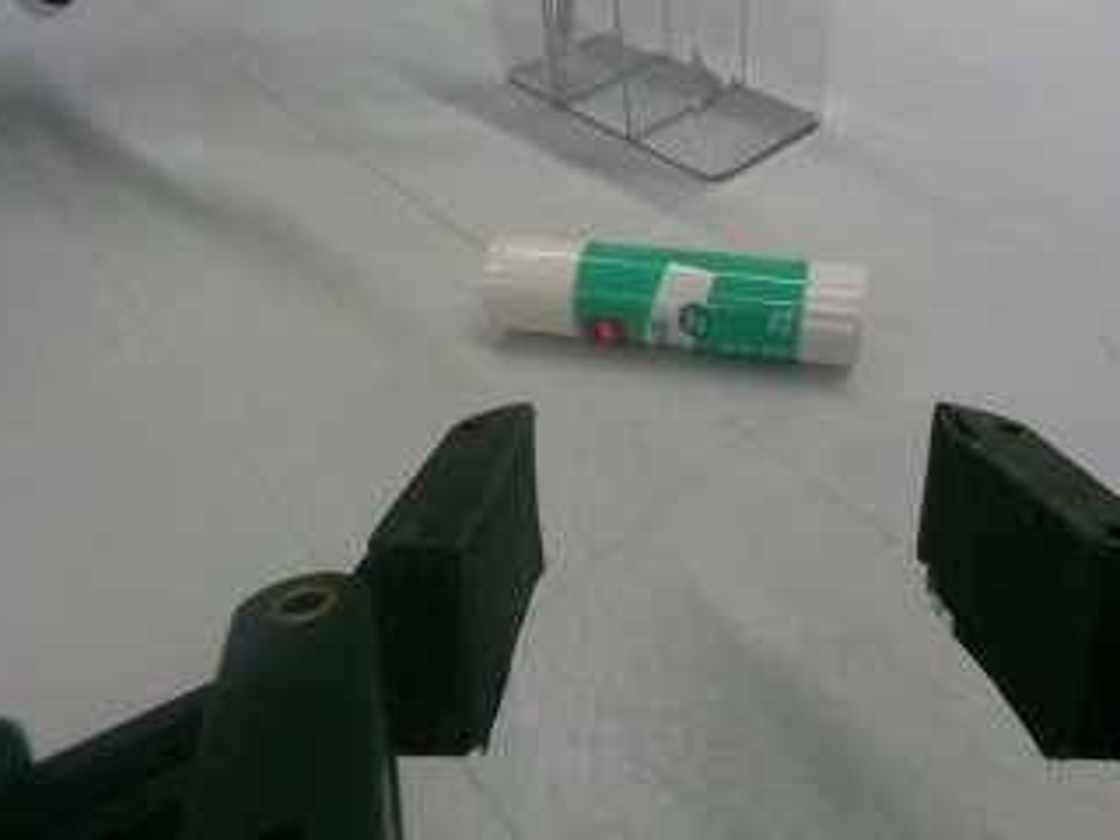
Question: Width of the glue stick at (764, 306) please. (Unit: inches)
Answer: 1.0 inches

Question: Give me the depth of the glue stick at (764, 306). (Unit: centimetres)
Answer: 18.2 centimetres

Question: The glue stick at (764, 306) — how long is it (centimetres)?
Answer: 9.6 centimetres

